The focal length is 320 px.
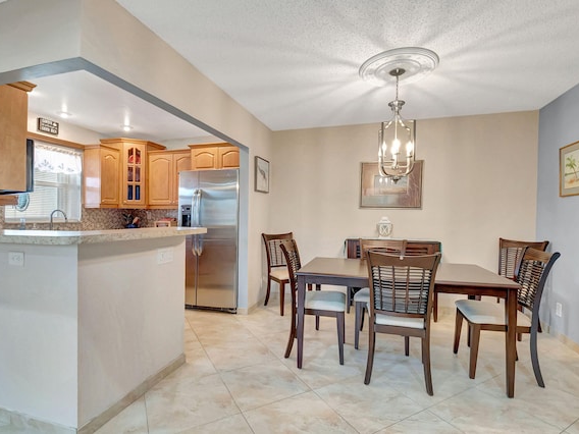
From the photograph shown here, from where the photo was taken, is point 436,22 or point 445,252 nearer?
point 436,22

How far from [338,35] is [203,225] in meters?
2.62

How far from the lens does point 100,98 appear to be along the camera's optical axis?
3.32 meters

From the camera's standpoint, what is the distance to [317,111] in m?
3.81

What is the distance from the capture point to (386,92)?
321 cm

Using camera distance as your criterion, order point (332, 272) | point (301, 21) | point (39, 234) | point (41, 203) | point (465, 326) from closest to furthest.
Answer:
point (39, 234), point (301, 21), point (332, 272), point (465, 326), point (41, 203)

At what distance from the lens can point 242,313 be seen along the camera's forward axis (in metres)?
3.85

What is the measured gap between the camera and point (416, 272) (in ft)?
6.93

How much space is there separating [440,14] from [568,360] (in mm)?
2920

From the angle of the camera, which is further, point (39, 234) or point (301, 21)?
point (301, 21)

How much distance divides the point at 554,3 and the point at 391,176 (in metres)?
1.40

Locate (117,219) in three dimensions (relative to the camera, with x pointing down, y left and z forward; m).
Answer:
(0.04, 2.79, 5.09)

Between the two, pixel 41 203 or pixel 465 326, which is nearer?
pixel 465 326

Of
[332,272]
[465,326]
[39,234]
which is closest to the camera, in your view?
[39,234]

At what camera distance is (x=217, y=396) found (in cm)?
206

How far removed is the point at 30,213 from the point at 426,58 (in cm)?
462

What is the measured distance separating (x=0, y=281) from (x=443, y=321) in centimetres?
398

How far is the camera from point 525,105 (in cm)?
361

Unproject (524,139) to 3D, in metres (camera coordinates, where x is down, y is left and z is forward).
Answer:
(-0.91, -2.74, 3.81)

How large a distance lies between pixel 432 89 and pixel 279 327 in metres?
2.87

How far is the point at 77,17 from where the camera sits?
162cm

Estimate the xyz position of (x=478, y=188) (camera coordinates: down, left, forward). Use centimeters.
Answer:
(-34, -230, 395)

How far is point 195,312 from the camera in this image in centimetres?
395
